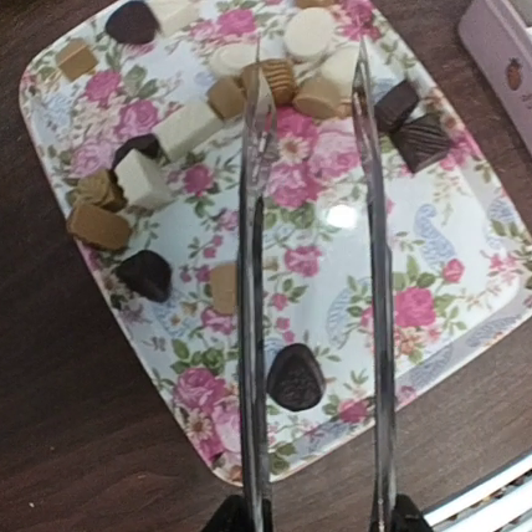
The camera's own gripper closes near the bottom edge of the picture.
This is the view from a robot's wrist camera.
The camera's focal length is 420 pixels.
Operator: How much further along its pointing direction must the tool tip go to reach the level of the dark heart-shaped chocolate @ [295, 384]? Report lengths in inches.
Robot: I'd say 4.1 inches.
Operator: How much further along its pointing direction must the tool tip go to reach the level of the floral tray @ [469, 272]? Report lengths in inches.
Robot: I'd say 5.8 inches.
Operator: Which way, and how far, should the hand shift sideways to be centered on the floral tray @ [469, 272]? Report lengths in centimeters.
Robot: Just about 8.5 centimeters to the right.
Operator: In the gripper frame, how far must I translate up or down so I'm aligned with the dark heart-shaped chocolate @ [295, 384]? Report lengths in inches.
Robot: You'd move 1.4 inches down.
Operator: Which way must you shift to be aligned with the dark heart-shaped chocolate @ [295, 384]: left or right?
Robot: I'd say left.
